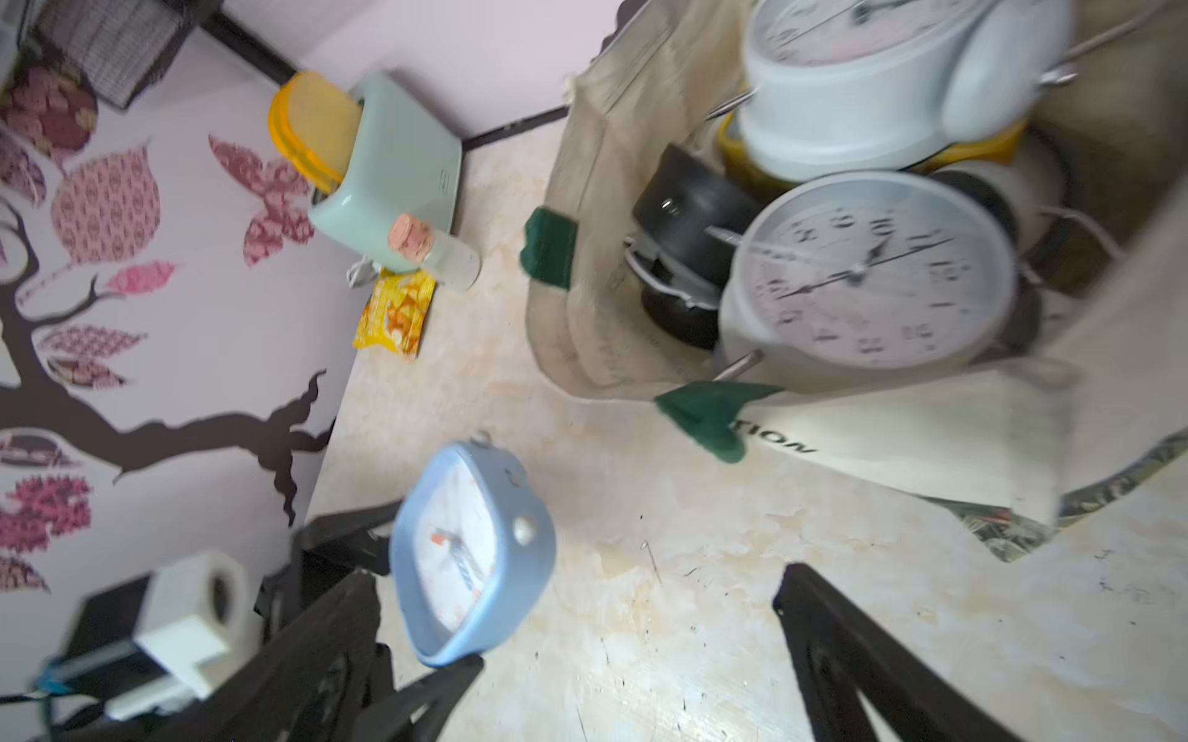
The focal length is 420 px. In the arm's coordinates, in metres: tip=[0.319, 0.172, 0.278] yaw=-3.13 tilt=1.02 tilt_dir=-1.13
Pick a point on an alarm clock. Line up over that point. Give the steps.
Alarm clock: at (880, 81)
Spot straight below the gripper: (787, 571)
Offset right in the image ~ 0.099 m
Offset up in the image ~ 0.176 m
Image right, in the arm's axes = (cos(yaw), sin(yaw)) = (cos(-3.13), sin(-3.13)) = (-1.000, -0.012)
Image up, in the arm's axes = (-sin(yaw), cos(yaw)) = (0.012, -1.000)
Move = offset right * image right + offset up * image up = 0.099 * (-1.000, -0.012) + 0.176 * (0.012, -1.000) = (-0.097, -0.177) m
Goal = tip + move = (0.319, 0.172) + (-0.097, -0.177) = (0.222, -0.005) m
Distance to move = sqrt((-0.097)**2 + (-0.177)**2) = 0.202 m
Already lined up (within 0.02 m)? 0.202 >= 0.02, so no
